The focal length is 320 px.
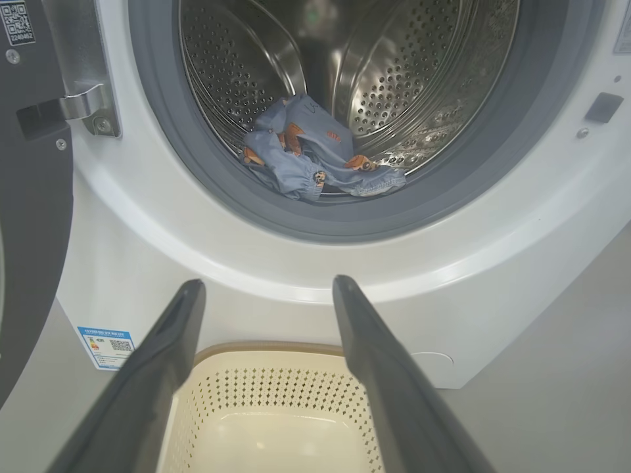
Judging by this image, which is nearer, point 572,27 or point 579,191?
point 572,27

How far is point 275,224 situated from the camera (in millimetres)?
322

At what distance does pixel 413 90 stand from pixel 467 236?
34.3 cm

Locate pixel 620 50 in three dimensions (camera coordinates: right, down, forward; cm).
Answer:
(22.1, -13.5, 24.2)

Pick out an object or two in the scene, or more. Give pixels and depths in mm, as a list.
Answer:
- steel drum (416, 65): 554 mm

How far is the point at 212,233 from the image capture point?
1.047 feet

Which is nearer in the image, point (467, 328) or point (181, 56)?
point (181, 56)

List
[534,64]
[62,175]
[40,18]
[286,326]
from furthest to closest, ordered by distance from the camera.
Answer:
[286,326] > [534,64] > [62,175] > [40,18]

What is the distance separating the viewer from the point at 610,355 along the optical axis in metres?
0.689

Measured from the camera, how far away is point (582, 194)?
0.313 meters

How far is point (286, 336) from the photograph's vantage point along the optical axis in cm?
41.8

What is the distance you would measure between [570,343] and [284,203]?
2.305 feet

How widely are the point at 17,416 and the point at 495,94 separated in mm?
696

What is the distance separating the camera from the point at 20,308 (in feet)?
0.639

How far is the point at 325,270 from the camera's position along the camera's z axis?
0.369 m

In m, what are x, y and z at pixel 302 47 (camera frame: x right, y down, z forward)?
(-0.020, -0.313, 0.525)

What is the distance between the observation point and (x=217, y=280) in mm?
341

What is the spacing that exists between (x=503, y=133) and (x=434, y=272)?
15.7 centimetres
